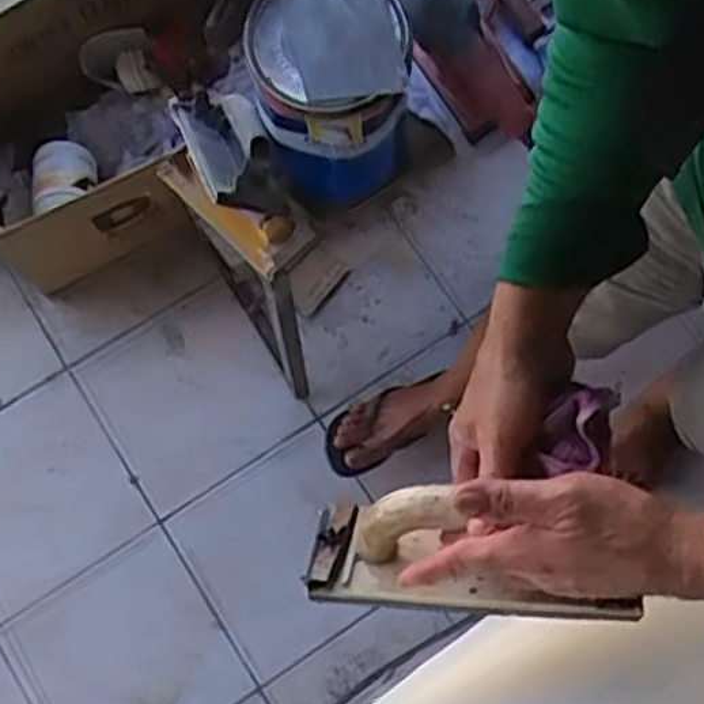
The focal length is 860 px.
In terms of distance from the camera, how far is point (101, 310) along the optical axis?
147.0cm

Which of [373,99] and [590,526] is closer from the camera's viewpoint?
[590,526]

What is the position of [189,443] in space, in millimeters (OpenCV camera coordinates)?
(-269, 152, 1435)

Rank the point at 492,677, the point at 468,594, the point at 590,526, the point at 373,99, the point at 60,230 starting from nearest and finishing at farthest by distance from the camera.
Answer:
the point at 590,526 < the point at 468,594 < the point at 492,677 < the point at 373,99 < the point at 60,230

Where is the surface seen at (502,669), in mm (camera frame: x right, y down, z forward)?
(115, 243, 659)

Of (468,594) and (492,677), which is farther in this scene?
(492,677)

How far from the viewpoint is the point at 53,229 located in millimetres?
1247

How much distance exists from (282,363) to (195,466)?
0.768ft

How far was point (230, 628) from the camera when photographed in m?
1.378

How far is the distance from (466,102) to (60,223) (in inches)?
24.08

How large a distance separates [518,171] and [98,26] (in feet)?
2.485

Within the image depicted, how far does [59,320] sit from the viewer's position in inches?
57.25

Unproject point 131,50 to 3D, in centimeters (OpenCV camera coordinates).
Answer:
(-35.5, -48.4, 139.6)

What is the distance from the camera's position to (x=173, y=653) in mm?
1373

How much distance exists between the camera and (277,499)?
141.9 centimetres

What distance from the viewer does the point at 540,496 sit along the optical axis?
0.475 metres

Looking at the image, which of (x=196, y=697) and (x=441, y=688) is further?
(x=196, y=697)

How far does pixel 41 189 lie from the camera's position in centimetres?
138.0

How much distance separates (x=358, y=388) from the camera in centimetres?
145.2

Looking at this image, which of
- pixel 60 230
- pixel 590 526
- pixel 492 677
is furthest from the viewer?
pixel 60 230

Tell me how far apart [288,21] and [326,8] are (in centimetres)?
4.1

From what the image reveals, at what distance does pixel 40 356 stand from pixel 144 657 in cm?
52.1

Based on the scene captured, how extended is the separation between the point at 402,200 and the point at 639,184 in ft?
3.212
